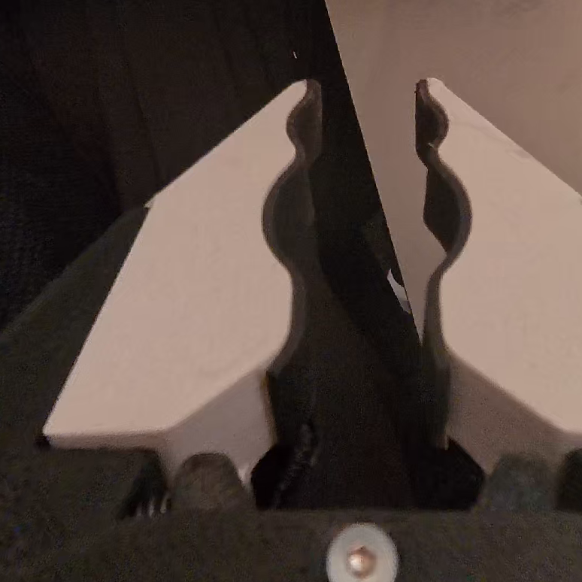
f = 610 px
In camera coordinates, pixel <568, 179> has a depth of 18 cm.
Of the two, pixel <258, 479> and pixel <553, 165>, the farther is pixel <258, 479>.
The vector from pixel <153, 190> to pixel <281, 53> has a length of 8 cm.
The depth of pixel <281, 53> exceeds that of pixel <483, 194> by 15 cm.
